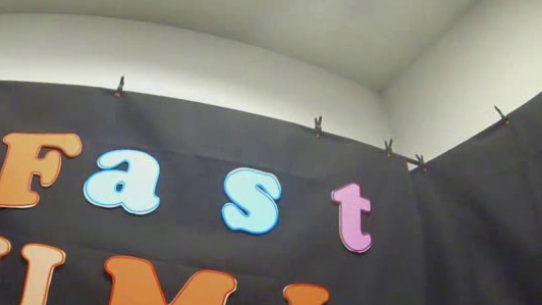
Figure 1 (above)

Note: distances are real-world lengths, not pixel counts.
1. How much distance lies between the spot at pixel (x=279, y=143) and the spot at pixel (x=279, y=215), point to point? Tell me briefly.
Best guess: 356 mm.
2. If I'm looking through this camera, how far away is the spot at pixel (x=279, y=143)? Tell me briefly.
Somewhere near 1262 mm.
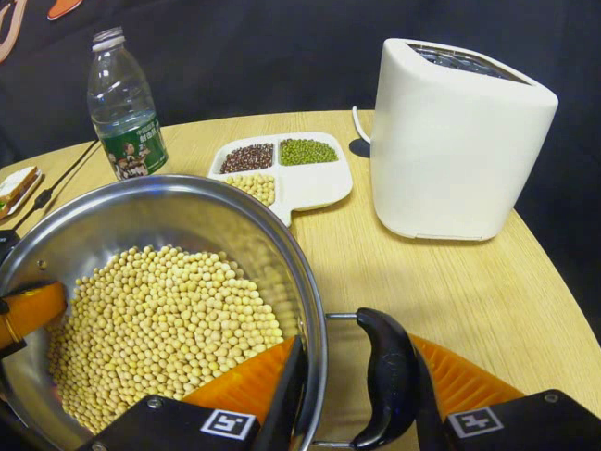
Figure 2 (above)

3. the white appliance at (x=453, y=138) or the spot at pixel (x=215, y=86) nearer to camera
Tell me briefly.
That would be the white appliance at (x=453, y=138).
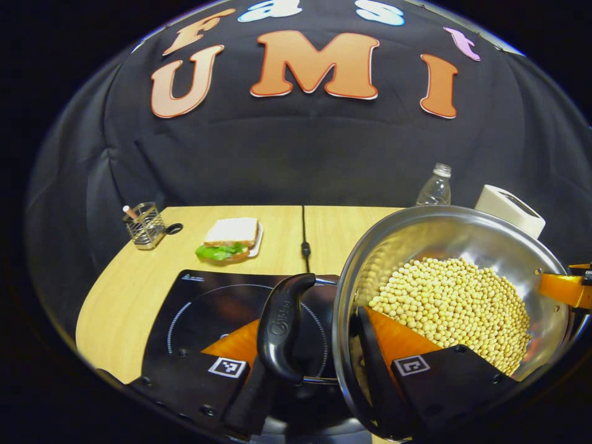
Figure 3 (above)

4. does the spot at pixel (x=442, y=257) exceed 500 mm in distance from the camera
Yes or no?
No.
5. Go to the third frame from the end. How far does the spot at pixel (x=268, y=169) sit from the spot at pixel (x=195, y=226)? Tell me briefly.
roughly 371 mm
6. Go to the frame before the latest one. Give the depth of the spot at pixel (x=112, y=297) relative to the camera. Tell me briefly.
I'd estimate 206 mm.
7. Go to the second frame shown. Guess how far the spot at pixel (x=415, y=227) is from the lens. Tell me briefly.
Around 238 mm.
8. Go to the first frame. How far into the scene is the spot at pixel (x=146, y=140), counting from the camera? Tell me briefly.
I'd say 1069 mm.
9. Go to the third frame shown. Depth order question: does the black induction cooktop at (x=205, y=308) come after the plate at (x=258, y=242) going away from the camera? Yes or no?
No.
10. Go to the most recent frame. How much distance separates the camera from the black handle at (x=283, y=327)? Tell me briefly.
Somewhere near 86 mm.
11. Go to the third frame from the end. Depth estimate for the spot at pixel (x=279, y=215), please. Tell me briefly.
Its depth is about 1026 mm.
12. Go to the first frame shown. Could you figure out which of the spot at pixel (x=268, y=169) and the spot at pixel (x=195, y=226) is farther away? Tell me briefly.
My answer is the spot at pixel (x=268, y=169).
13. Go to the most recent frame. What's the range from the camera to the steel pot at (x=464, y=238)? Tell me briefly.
176 mm from the camera.
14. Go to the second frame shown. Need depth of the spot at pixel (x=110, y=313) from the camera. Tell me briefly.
About 195 mm.
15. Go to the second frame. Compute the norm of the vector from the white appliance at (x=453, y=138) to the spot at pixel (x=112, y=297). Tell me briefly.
It comes to 286 mm.
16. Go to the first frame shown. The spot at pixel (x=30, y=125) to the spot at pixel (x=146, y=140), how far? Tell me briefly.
466 mm or so.
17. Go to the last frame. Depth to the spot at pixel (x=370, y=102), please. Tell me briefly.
Its depth is about 423 mm.
